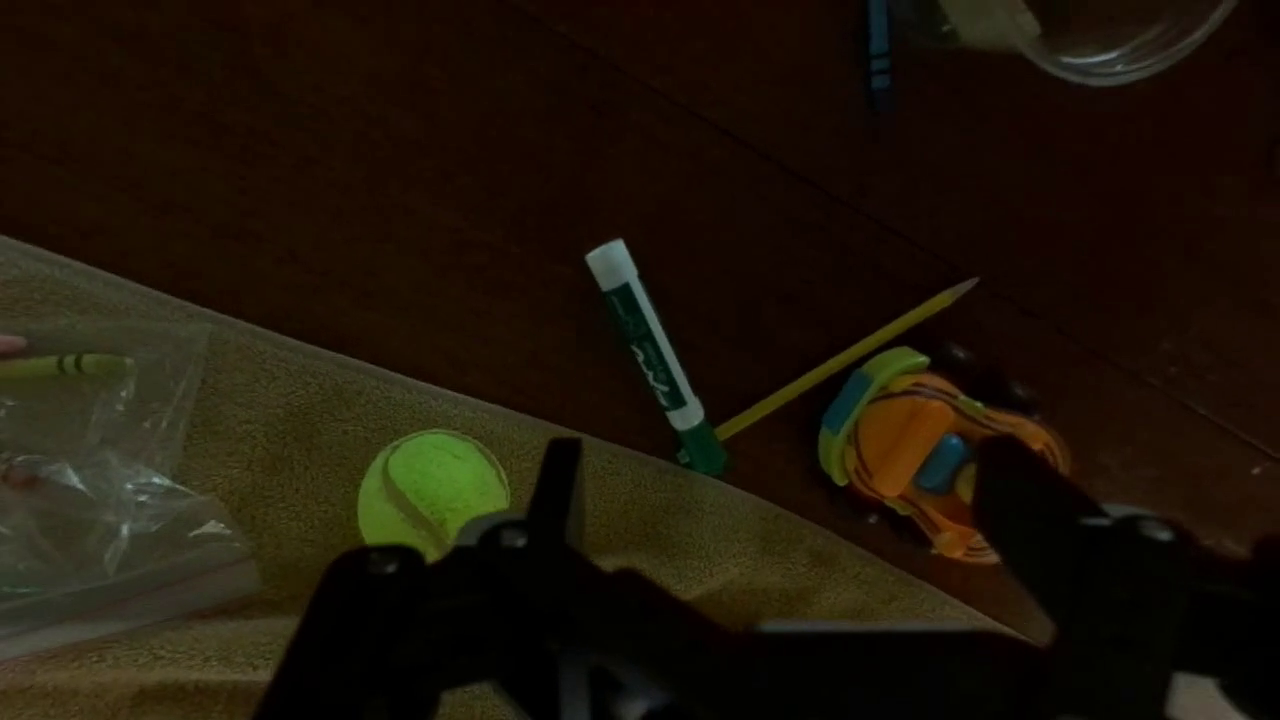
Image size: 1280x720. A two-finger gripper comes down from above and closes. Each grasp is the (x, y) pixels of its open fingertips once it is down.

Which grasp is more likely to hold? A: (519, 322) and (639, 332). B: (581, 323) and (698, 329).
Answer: B

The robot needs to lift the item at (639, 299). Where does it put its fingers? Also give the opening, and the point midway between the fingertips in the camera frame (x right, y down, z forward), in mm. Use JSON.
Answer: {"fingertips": [[621, 378], [694, 342]], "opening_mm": 39, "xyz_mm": [6, -2, 347]}

